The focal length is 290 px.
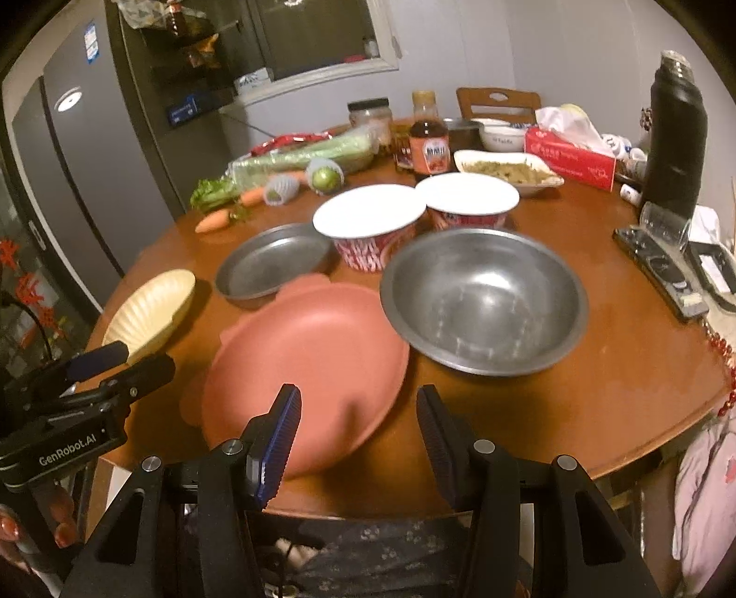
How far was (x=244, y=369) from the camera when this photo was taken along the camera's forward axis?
197 millimetres

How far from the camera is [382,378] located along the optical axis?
6.77 inches

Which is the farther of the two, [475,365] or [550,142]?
[550,142]

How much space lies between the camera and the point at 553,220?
303mm

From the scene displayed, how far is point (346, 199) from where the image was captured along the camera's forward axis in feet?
0.966

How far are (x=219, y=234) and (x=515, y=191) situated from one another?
0.439m

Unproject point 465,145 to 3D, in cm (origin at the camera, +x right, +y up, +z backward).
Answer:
(20.3, 32.2, -51.6)

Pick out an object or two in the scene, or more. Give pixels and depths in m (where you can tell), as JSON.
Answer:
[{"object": "black flask", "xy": [675, 133]}, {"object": "flat steel plate", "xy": [274, 261], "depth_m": 0.322}, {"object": "fridge", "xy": [87, 184]}, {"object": "pink fish-shaped plate", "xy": [315, 366], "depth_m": 0.198}, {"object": "cream shell-shaped plate", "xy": [152, 310], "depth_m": 0.296}, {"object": "tissue box", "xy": [572, 158], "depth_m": 0.363}]

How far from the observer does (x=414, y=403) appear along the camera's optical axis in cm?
17.3

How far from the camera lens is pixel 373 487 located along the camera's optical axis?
13.6cm

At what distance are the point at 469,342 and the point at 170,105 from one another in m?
1.250

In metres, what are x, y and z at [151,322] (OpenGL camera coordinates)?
(-0.261, -0.024, -0.276)

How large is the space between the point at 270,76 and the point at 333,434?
154.5 centimetres

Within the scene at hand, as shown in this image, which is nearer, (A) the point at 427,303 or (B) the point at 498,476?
(B) the point at 498,476

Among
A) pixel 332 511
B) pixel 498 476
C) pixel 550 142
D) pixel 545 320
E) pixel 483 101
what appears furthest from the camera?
pixel 483 101

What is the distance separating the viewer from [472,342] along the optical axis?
0.197 meters

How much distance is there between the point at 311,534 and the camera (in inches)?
9.30

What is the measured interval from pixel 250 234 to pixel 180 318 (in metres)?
0.189
